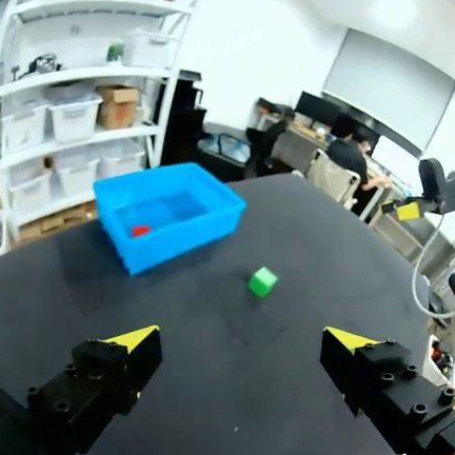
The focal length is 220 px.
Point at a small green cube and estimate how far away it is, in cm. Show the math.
Location: (263, 280)
Edge pixels: (253, 292), (271, 273)
Size in the image = √((271 - 253)² + (292 - 273)²) = 26 px
Real size ≈ 4.1 cm
Distance = focal length × real size / size in the image = 220 × 4.1 / 26 = 34.7 cm
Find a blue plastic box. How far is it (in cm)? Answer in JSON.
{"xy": [188, 209], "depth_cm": 44.4}
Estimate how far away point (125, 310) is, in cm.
25.2
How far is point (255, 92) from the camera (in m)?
2.104
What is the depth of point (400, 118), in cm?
206.8
